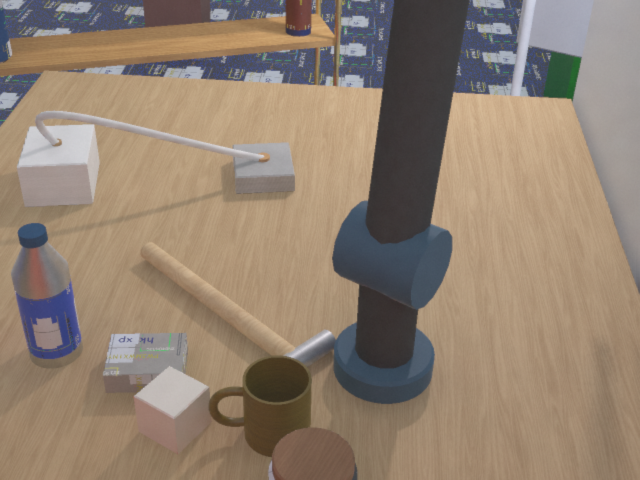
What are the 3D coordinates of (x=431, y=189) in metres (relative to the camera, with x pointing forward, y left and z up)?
(0.876, -0.111, 0.050)

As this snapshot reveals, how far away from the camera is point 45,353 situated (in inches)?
39.98

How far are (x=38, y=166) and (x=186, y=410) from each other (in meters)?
0.527

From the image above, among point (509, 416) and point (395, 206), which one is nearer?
point (395, 206)

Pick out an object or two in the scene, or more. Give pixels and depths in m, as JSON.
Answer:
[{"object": "hammer", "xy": [235, 312], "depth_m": 1.081}, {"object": "cube", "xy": [173, 409], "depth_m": 0.905}]

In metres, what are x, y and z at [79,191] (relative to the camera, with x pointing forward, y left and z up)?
(1.299, 0.356, 0.072)

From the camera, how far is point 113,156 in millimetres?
1432

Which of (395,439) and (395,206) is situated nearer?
(395,206)

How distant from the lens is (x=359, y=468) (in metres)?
0.919

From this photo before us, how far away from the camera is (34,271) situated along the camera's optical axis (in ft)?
3.137

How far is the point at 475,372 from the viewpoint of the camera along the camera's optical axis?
104.0 cm

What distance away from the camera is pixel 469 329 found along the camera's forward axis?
1103 mm

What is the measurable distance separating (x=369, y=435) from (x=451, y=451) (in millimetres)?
89

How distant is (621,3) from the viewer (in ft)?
4.489

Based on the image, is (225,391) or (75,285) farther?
(75,285)

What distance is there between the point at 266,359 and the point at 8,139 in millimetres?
766

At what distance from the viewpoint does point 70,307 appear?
100.4cm

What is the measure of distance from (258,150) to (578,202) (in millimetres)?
505
